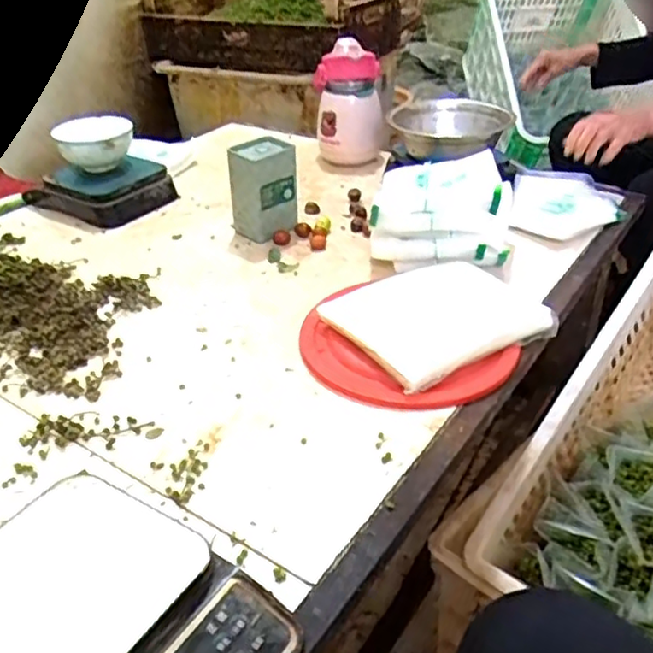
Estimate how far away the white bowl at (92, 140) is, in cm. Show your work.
Opposite edges: (51, 136), (133, 136)
Real span: about 13.1 cm
Apparent span = 133 - 51 = 82 px
Focal length: about 660 px
Depth = focal length * real span / apparent span = 660 * 13.1 / 82 = 105.4 cm
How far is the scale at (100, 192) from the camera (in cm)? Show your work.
Opposite edges: (25, 202), (172, 181)
Real span: about 23.6 cm
Apparent span = sqrt((172 - 25)^2 + (202 - 181)^2) = 148 px
Depth = focal length * real span / apparent span = 660 * 23.6 / 148 = 105.2 cm
